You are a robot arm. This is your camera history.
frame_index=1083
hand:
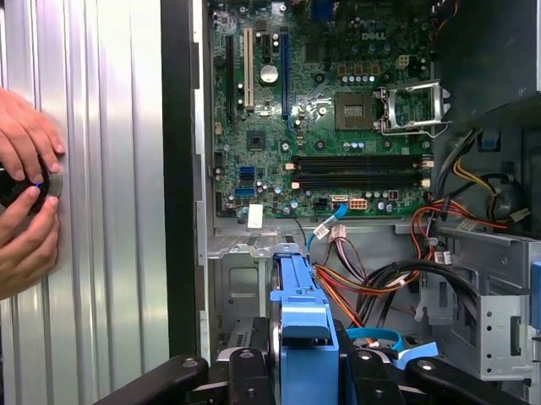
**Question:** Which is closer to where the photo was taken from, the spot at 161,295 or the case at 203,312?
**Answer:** The case at 203,312.

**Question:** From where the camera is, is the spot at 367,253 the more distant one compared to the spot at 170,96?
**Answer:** Yes.

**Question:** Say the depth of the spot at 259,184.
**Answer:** Roughly 37.5 centimetres.

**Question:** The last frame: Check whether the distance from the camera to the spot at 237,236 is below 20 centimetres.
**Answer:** No.

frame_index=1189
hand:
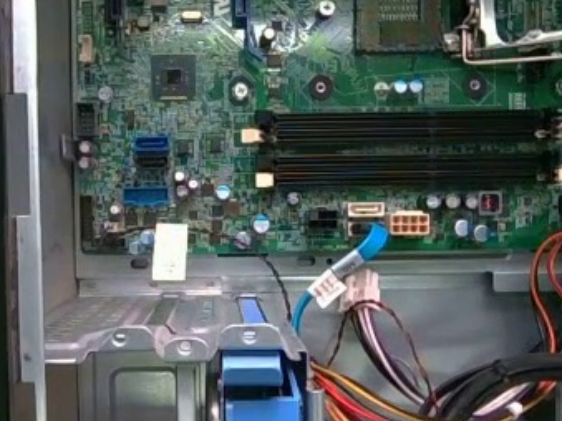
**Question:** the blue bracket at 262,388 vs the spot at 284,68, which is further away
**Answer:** The spot at 284,68.

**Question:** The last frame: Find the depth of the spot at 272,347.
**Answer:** Roughly 18.1 centimetres.

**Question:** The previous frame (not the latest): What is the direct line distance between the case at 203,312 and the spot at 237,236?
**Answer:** Roughly 14.0 centimetres.

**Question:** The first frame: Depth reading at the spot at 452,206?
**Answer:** Roughly 33.8 centimetres.

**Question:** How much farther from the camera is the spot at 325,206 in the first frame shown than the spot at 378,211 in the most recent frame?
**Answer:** 5.3 centimetres.

